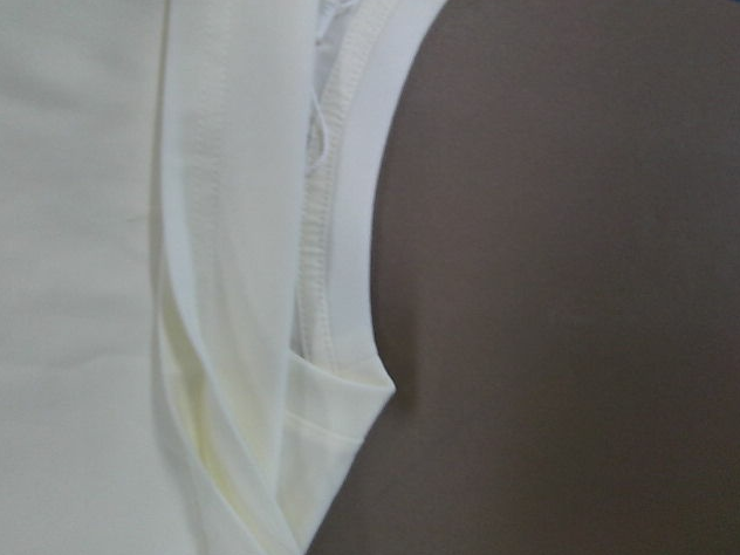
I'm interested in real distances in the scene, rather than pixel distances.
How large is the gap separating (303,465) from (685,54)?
24.2 centimetres

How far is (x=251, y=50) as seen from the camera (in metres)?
0.19

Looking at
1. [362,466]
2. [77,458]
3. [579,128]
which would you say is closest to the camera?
[77,458]

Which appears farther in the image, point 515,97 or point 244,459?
point 515,97

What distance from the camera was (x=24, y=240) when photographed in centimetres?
17.7

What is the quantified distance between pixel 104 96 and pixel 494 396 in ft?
0.60

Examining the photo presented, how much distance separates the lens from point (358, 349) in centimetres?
20.6

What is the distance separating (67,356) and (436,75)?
0.17 m

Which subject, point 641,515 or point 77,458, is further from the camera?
point 641,515

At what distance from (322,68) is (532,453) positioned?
0.17 m

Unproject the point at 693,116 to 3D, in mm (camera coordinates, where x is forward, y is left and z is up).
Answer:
(244, -146, 73)

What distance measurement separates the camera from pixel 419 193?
0.701 ft

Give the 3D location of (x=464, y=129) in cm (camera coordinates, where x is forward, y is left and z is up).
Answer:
(21.8, -3.8, 6.0)

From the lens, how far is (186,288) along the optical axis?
7.39 inches

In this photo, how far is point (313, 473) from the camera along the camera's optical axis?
0.20m

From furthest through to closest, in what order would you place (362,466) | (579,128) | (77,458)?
1. (579,128)
2. (362,466)
3. (77,458)

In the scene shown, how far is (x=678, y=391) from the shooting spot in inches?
9.54

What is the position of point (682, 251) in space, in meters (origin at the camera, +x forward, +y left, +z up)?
(0.242, -0.140, 0.012)

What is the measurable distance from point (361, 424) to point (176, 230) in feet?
0.32

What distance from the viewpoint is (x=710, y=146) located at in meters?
0.25

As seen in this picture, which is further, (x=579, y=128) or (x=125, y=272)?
(x=579, y=128)

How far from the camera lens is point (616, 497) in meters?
0.23

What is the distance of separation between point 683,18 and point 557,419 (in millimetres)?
188
